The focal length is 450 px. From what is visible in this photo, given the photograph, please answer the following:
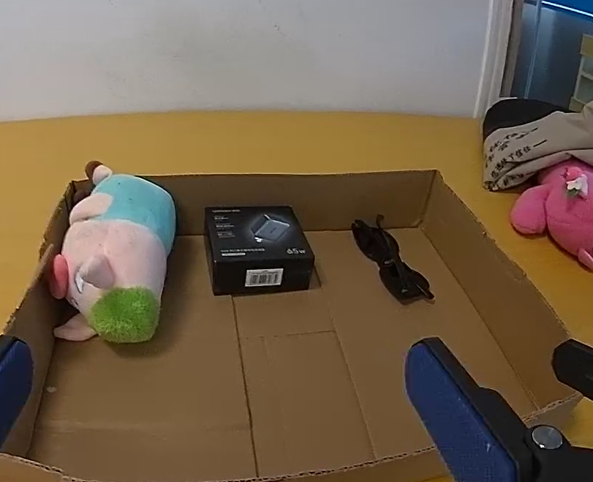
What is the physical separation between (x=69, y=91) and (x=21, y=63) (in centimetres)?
12.0

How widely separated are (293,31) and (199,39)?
0.588 ft

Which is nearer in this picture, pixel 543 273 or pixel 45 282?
pixel 45 282

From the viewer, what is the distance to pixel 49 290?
0.340 m

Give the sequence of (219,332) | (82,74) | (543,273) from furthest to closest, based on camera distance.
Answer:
(82,74)
(543,273)
(219,332)

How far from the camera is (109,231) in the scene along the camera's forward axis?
1.168 ft

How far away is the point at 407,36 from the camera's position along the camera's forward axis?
0.825m

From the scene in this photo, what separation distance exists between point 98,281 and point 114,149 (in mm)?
439

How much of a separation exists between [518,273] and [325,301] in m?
0.194

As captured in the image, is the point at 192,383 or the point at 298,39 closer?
the point at 192,383

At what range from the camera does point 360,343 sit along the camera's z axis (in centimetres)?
40.6

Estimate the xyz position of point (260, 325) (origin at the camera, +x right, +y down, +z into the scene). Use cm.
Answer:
(-3.2, 7.8, 41.0)

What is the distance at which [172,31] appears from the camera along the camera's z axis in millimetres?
746

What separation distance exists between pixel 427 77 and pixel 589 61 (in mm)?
442

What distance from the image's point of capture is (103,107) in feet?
2.665

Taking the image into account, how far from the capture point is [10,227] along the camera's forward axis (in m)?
0.489

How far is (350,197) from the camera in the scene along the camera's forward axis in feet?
1.760

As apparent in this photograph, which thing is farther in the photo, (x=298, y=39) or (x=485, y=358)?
(x=298, y=39)

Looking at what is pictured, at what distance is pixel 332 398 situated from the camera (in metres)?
0.350

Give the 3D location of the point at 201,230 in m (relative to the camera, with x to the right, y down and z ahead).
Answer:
(-0.110, -0.012, 0.514)

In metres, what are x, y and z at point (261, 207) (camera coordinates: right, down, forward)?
(-0.039, -0.037, 0.500)

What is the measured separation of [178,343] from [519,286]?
31.8 cm

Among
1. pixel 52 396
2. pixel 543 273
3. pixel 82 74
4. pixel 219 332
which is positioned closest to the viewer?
pixel 52 396
